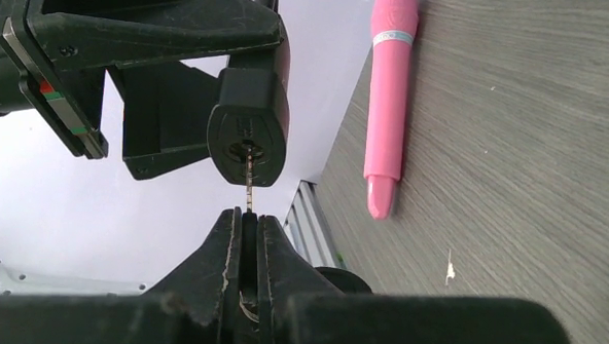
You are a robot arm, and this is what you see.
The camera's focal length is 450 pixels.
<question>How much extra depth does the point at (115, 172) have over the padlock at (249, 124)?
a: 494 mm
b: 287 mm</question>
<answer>a</answer>
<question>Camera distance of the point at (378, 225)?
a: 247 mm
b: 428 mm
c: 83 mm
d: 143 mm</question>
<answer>b</answer>
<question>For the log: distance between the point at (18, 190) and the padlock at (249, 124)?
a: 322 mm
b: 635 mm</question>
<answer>b</answer>
